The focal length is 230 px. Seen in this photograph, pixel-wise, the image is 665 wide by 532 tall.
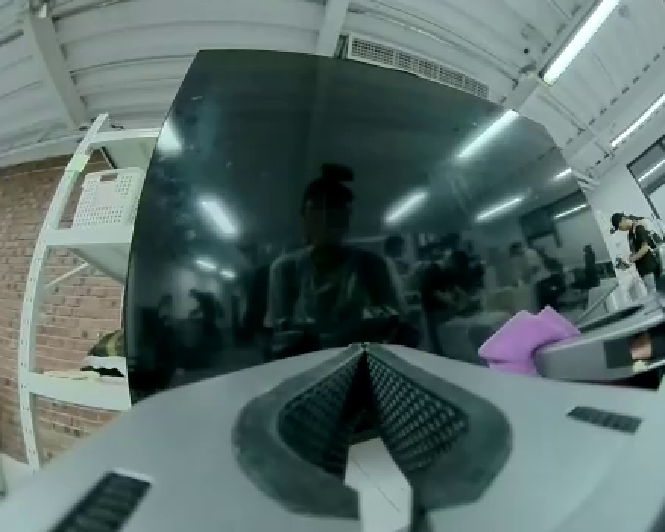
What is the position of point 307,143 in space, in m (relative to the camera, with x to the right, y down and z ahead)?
(-0.043, -0.193, 0.335)

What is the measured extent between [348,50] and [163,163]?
1.39m

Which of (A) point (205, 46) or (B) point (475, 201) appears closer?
(B) point (475, 201)

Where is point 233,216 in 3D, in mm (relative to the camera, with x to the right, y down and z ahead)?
(-127, -60, 280)

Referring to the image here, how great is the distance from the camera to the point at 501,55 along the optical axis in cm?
114.2

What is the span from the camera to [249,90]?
0.34m

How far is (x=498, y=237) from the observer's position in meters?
0.38

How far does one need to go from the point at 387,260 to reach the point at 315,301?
0.12 m

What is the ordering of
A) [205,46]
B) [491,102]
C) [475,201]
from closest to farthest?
1. [475,201]
2. [491,102]
3. [205,46]

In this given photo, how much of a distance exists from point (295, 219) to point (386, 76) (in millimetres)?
454

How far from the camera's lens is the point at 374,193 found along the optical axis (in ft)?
1.10

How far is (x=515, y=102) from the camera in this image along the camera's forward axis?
146.6 cm

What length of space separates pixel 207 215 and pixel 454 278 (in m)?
0.36

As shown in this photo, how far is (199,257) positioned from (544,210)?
2.432 feet

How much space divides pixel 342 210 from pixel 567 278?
58.0cm

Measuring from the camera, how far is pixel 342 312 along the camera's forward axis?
28.2 centimetres

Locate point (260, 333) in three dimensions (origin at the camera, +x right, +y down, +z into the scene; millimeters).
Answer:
(-81, 76, 255)

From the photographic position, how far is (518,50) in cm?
106.6

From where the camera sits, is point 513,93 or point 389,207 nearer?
point 389,207

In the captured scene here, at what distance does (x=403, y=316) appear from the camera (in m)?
0.30

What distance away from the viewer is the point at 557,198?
483 mm

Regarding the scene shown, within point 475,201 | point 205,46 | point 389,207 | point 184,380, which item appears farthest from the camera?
point 205,46

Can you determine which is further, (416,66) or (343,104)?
(416,66)
